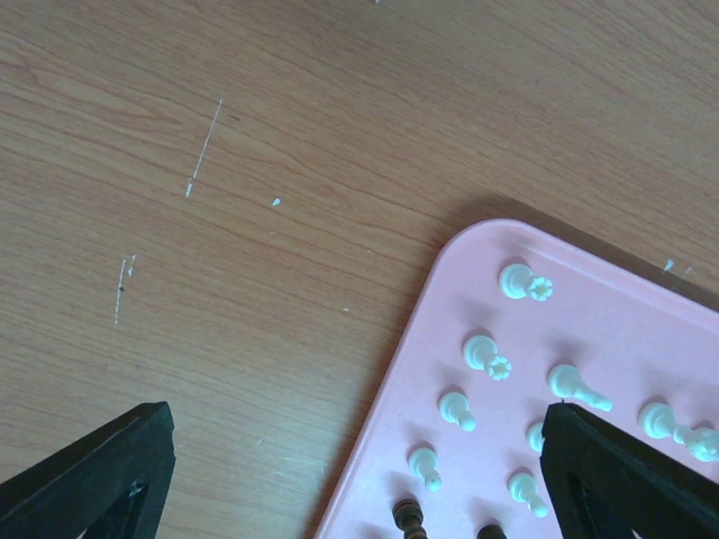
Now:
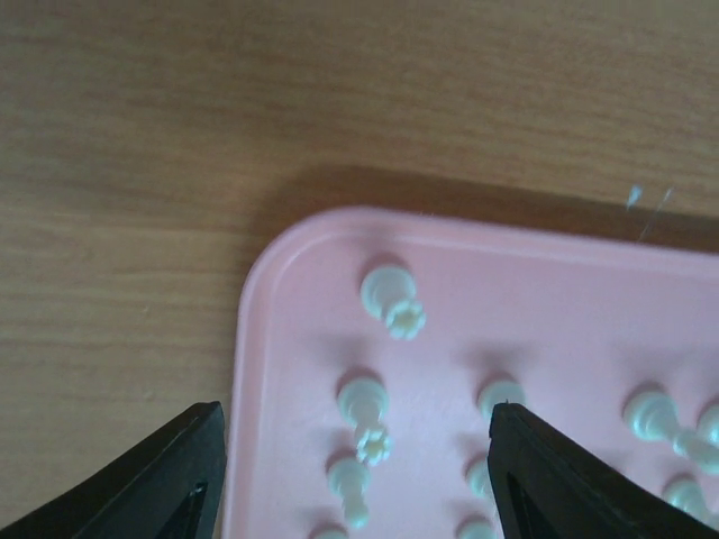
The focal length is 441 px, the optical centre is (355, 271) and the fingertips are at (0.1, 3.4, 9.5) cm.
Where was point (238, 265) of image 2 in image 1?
[431, 240]
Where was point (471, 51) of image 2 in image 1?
[594, 154]
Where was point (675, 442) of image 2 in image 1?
[675, 434]
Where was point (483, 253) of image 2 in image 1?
[576, 274]
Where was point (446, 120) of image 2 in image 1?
[571, 188]
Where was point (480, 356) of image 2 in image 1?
[557, 344]
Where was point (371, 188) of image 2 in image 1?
[520, 215]
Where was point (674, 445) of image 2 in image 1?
[675, 435]
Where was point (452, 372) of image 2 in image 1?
[537, 350]
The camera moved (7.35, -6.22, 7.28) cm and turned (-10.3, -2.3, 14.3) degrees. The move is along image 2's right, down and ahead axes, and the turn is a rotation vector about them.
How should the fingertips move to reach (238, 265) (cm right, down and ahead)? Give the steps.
In image 1: (431, 240)
Lens distortion: small
Corrected for the turn = (431, 240) rotated by (10.3, 2.3, -14.3) degrees = (431, 138)
Disparity in x = 431 - 238 = 193 px
Pixels from centre = 431 - 355 = 76 px
Depth = (focal length · move right - pixels from centre · move ahead) / disparity = (441 · 7.35 - 76 · 7.28) / 193 = (3241.35 - 553.28) / 193 = 2688.07 / 193 = 13.9 cm
Right of the camera = (x - centre x) · depth / focal length = (238 - 355) · 13.9 / 441 = -3.7 cm
Down from the camera = (y - centre y) · depth / focal length = (265 - 271) · 13.9 / 441 = -0.2 cm
From the fingertips = (right, down, depth) - fingertips = (-3.7, -0.2, 13.9) - (0.1, 3.4, 9.5) = (-3.8, -3.6, 4.4) cm
Between the fingers? no
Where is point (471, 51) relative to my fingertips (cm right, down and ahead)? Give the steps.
In image 1: (594, 154)
Lens distortion: small
Corrected for the turn = (594, 154) rotated by (10.3, 2.3, -14.3) degrees = (587, -5)
Disparity in x = 587 - 471 = 116 px
Pixels from centre = 587 - 355 = 232 px
Depth = (focal length · move right - pixels from centre · move ahead) / disparity = (441 · 7.35 - 232 · 7.28) / 116 = (3241.35 - 1688.96) / 116 = 1552.39 / 116 = 13.4 cm
Right of the camera = (x - centre x) · depth / focal length = (471 - 355) · 13.4 / 441 = 3.5 cm
Down from the camera = (y - centre y) · depth / focal length = (51 - 271) · 13.4 / 441 = -6.7 cm
From the fingertips = (right, down, depth) - fingertips = (3.5, -6.7, 13.4) - (0.1, 3.4, 9.5) = (3.4, -10.1, 3.9) cm
Between the fingers? no
